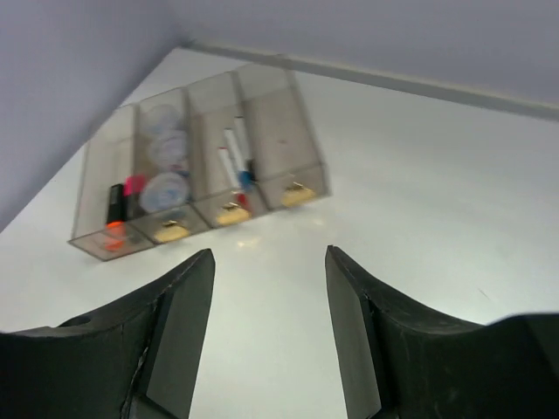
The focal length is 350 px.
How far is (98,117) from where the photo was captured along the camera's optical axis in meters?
0.619

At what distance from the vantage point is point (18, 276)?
0.472m

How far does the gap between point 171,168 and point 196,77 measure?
0.833 ft

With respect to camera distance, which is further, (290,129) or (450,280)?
(290,129)

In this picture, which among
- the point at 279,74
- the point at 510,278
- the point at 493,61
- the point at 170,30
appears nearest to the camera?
the point at 510,278

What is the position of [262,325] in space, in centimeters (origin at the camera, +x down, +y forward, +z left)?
(11.9, 36.3, 2.0)

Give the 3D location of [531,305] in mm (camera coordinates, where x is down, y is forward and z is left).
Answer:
(86, 317, -232)

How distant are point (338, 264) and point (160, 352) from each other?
0.063 meters

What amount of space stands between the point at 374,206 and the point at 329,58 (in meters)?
0.294

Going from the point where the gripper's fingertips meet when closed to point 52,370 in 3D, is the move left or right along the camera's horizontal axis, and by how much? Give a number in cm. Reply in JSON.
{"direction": "left", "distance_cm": 2.8}

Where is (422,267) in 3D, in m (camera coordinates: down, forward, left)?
(0.057, 0.357, -0.146)

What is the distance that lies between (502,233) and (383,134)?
185 mm

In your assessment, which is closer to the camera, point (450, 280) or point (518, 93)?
point (450, 280)

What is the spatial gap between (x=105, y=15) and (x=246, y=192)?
0.438 m

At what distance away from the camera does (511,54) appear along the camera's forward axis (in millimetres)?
414

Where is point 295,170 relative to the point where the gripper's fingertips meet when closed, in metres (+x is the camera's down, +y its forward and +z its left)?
(-0.064, 0.223, -0.021)

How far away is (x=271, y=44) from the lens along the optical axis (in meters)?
0.603

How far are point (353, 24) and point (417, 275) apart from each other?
0.363 meters

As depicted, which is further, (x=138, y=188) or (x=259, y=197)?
(x=138, y=188)

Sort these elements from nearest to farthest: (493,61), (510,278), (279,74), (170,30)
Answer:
(510,278)
(493,61)
(279,74)
(170,30)

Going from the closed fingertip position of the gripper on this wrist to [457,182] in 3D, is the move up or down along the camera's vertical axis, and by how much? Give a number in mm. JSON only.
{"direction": "up", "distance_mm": 54}

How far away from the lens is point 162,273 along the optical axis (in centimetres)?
42.3

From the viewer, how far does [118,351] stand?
0.062 metres

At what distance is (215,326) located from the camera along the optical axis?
374mm

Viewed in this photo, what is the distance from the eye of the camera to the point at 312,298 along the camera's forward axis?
0.366 m

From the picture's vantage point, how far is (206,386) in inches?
13.59

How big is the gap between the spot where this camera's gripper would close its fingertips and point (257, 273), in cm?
25.1
